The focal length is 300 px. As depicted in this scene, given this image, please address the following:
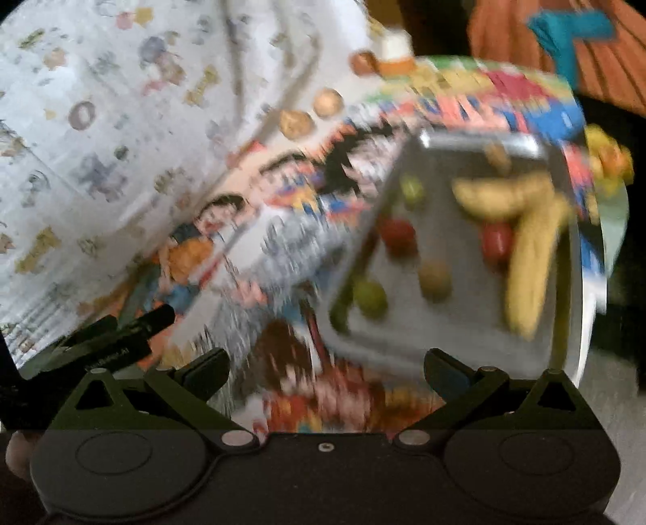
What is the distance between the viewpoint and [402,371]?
192 millimetres

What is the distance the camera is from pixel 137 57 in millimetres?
239

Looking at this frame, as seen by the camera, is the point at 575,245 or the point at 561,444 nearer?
the point at 561,444

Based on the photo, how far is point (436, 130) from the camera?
0.335 m

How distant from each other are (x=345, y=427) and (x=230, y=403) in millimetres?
96

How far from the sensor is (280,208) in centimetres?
35.3

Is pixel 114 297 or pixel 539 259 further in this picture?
pixel 114 297

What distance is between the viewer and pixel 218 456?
4.8cm

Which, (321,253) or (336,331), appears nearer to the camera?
(336,331)

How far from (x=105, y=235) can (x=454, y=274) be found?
392 millimetres

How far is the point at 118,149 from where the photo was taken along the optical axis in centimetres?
27.7

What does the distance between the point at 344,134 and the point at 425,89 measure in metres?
0.192

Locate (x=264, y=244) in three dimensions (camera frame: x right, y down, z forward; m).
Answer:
(-0.067, -0.037, 0.324)

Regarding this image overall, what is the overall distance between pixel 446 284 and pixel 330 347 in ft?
0.337

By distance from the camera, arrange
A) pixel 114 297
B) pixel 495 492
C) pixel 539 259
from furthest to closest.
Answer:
pixel 114 297 > pixel 539 259 > pixel 495 492

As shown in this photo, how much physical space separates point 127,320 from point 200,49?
385 mm

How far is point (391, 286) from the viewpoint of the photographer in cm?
25.0

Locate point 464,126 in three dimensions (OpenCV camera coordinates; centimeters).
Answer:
(18.3, -20.3, 33.5)

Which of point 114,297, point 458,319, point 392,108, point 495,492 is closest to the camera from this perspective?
point 495,492

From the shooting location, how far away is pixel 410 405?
0.191 meters

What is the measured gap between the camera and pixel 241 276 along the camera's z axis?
31.2 cm

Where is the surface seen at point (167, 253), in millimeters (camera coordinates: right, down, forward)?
(-224, -36, 385)

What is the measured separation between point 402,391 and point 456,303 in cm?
8.0
